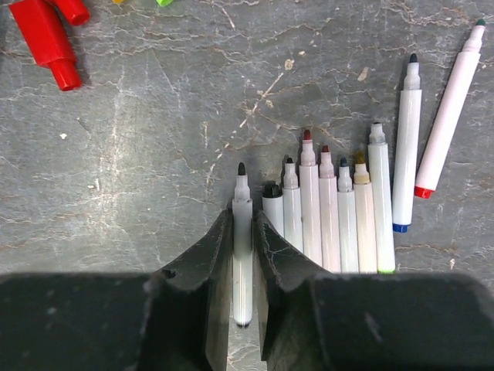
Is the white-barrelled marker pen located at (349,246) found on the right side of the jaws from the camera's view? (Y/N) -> Y.
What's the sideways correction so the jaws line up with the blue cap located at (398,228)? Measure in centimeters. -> It's 8.0 centimeters right.
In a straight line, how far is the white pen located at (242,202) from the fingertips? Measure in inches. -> Estimated at 0.5 inches.
